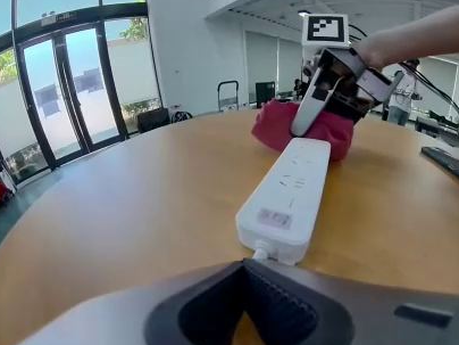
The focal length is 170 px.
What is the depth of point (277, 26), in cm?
421.5
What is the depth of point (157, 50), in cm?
274.4
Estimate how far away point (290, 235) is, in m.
0.120
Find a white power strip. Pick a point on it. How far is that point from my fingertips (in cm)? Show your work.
Where the fingertips would meet: at (255, 256), depth: about 11.0 cm
White power strip: at (274, 222), depth: about 12.8 cm
Ahead = object depth - fingertip depth = 12.8 - 11.0 = 1.8 cm
Right of the fingertips: about 1.6 cm
Down from the fingertips: about -1.9 cm
Straight-line distance = sqrt(ahead^2 + right^2 + down^2) = sqrt(1.8^2 + 1.6^2 + (-1.9)^2) = 3.1 cm
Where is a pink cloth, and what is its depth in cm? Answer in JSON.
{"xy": [272, 130], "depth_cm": 25.9}
